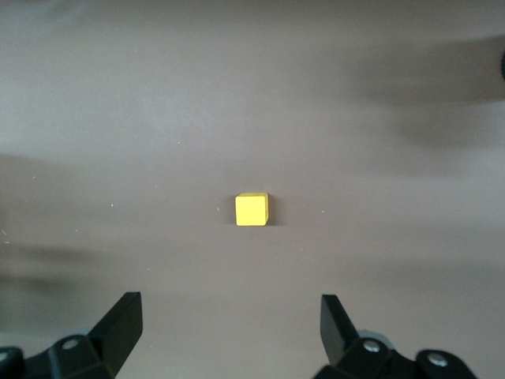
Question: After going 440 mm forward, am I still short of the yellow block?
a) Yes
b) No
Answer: b

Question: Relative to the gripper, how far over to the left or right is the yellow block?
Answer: 9 mm right

